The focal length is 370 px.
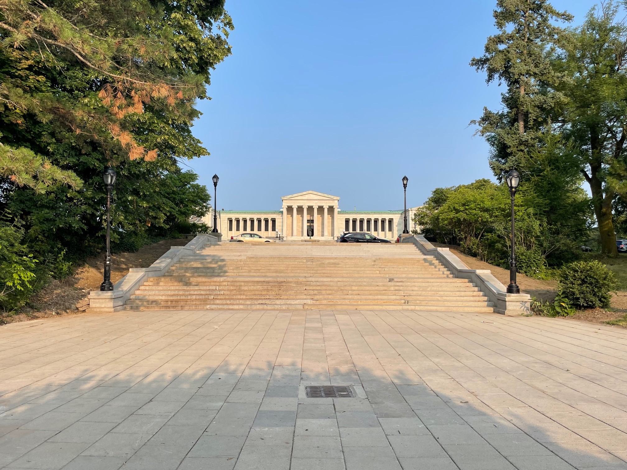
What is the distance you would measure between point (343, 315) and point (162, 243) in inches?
639

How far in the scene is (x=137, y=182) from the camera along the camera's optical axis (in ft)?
47.8

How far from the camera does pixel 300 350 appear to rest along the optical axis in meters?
6.71

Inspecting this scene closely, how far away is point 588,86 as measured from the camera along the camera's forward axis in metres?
23.9

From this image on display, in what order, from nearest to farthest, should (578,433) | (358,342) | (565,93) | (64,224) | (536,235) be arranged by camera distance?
(578,433), (358,342), (64,224), (536,235), (565,93)

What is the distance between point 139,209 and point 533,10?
1215 inches

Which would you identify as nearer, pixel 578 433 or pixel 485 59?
pixel 578 433

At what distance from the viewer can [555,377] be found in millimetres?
5211

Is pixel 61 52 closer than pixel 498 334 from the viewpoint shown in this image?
No

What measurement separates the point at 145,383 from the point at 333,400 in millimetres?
2507

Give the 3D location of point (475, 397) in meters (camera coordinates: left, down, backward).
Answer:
(-1.94, 1.95, -4.45)

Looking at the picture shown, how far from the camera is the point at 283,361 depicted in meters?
5.98

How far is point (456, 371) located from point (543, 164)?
75.5 ft

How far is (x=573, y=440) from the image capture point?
3.33 meters

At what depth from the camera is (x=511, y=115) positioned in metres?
27.2

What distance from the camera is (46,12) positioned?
7504 millimetres

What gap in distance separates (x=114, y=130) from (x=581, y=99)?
27.7 meters

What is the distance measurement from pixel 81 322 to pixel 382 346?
306 inches

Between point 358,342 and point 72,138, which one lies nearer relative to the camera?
point 358,342

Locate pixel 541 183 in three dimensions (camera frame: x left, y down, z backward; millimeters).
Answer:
(-14186, -3186, -23031)

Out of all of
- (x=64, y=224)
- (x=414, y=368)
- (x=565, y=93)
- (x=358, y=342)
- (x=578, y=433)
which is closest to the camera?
(x=578, y=433)

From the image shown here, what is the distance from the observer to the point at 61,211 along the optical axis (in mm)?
12219

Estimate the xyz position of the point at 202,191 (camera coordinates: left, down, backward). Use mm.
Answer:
(8506, -3338, -28453)
